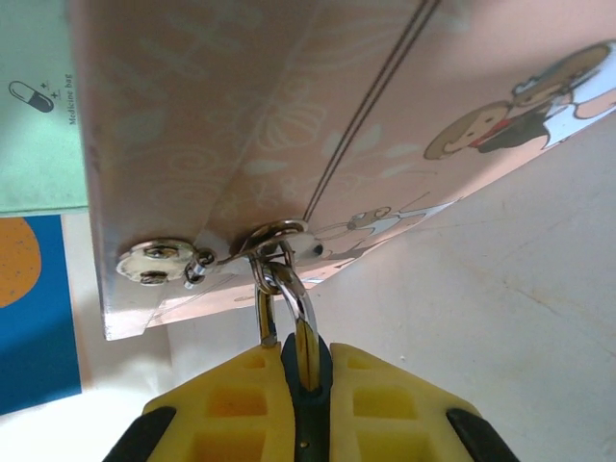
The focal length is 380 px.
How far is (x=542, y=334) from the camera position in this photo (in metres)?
0.085

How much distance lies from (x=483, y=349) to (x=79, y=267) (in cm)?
61.8

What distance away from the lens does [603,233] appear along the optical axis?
73 mm

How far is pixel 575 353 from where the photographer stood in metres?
0.079

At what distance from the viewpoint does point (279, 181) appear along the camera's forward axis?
60 mm

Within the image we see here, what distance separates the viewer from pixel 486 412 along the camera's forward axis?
0.100 m

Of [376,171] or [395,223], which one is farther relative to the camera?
[395,223]

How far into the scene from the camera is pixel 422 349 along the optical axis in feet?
0.388

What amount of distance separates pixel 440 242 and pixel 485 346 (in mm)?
30

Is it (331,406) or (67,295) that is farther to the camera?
(67,295)

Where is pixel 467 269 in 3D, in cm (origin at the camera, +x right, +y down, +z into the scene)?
(4.3, 1.0, 10.1)

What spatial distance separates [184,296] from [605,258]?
0.344 ft

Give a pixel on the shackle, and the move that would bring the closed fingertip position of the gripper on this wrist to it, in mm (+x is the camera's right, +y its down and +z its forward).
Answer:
[304,323], offset (-2, -14, -16)

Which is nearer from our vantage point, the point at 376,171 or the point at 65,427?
the point at 376,171

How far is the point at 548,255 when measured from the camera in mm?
82

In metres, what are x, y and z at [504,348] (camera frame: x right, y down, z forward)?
(0.049, 0.029, 0.093)

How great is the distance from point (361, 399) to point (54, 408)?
25.67 inches

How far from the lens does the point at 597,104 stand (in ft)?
0.210
